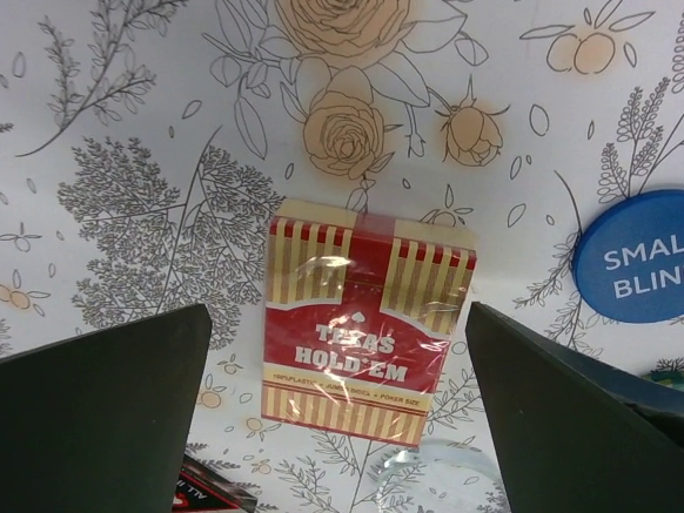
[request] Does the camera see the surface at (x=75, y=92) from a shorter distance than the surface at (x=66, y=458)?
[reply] nope
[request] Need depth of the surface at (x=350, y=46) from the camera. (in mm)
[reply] about 135 mm
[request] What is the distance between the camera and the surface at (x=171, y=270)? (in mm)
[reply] about 184 mm
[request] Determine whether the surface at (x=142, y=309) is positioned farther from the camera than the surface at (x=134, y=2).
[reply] yep
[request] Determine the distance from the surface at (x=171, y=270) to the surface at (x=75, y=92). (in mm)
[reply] about 71 mm
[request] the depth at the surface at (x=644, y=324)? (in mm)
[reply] about 165 mm
